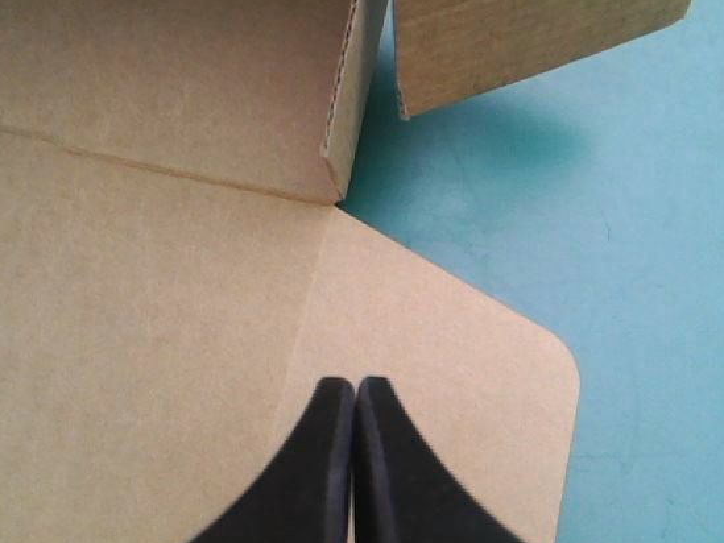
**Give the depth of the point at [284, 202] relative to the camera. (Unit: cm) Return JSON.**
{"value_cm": 26}

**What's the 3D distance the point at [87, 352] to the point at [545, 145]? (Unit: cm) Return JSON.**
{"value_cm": 19}

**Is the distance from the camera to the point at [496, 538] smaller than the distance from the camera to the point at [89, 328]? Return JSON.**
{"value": true}

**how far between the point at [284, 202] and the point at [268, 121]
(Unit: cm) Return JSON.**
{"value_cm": 4}

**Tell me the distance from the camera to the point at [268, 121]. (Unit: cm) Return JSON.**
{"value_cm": 26}

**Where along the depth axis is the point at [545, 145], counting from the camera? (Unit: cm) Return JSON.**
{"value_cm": 26}

